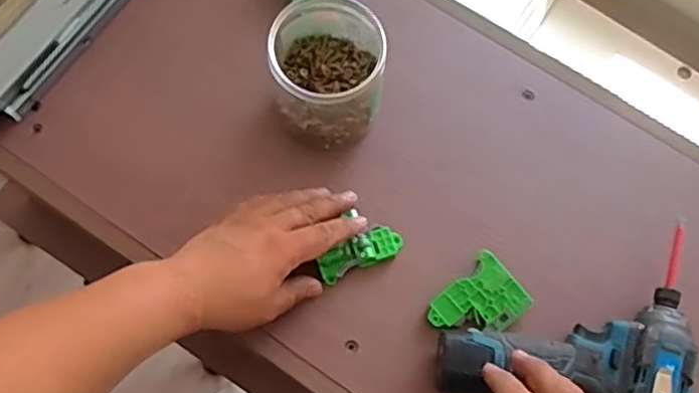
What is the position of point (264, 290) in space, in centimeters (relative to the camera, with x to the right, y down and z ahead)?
(-6.8, 7.6, 51.0)

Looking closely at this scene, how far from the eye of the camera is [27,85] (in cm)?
64.0

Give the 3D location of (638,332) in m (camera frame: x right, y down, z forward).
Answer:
(0.235, 0.112, 0.527)

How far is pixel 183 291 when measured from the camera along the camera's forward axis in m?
0.478

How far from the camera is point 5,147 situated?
0.633 metres

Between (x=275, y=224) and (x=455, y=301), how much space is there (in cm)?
16.8

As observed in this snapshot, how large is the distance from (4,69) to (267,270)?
336mm

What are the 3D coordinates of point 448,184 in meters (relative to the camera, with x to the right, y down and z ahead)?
(0.093, -0.009, 0.632)

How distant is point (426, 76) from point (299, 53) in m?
0.135

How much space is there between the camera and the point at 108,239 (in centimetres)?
64.6

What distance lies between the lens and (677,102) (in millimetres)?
1725

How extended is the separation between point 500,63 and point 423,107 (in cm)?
9.4

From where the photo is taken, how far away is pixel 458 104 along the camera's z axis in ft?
2.196

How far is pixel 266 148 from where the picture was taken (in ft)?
2.170

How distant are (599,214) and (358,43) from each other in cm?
27.2

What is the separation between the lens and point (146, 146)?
672mm

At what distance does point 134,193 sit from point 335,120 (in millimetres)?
223

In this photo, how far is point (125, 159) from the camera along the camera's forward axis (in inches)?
26.21
